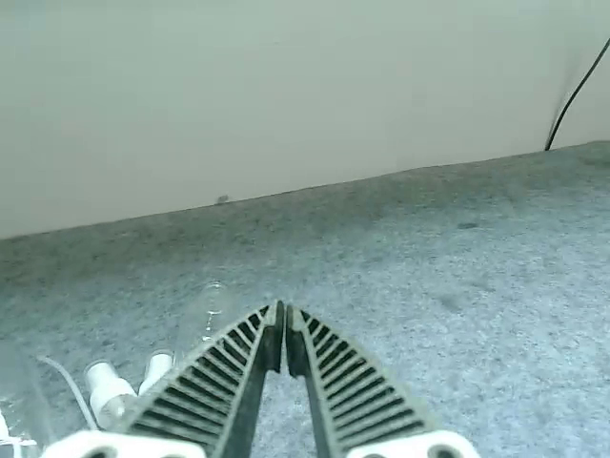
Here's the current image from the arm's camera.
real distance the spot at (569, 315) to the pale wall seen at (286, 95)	0.303 metres
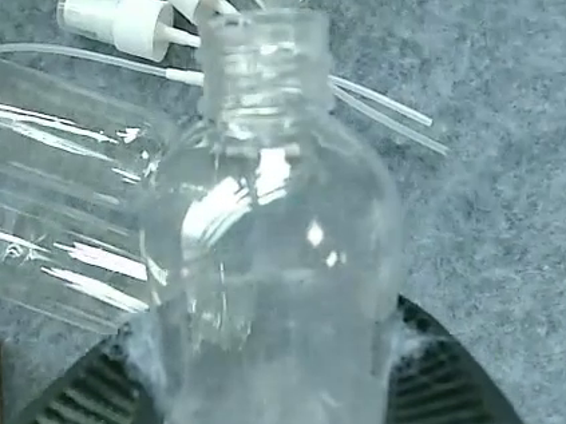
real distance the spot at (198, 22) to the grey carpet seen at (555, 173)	0.150 metres
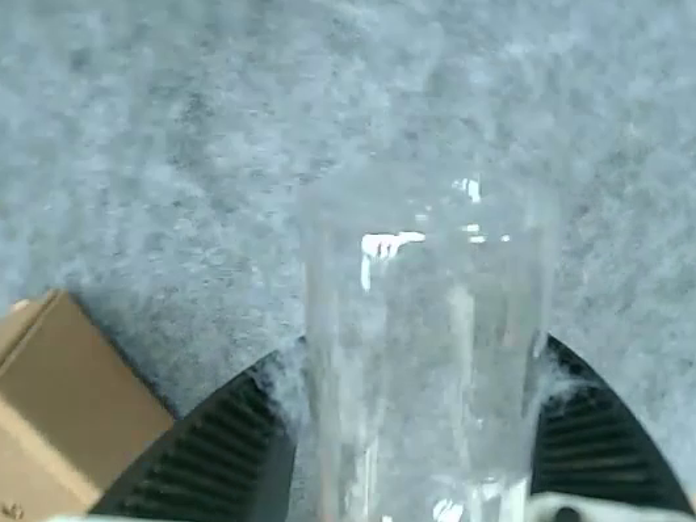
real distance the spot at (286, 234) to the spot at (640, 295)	0.101 metres
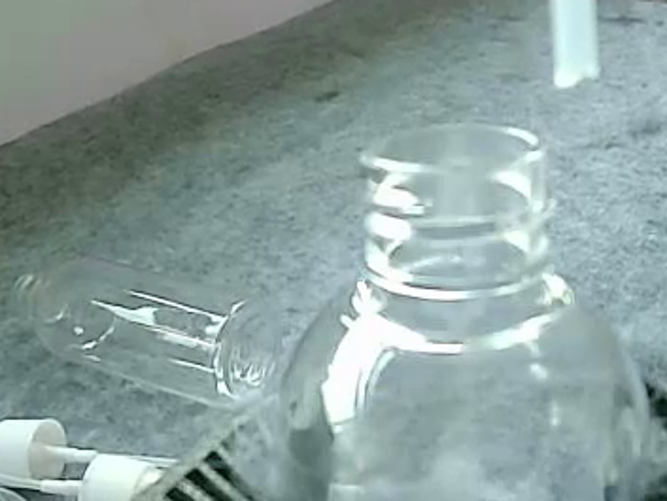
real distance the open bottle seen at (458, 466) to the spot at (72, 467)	0.215 metres
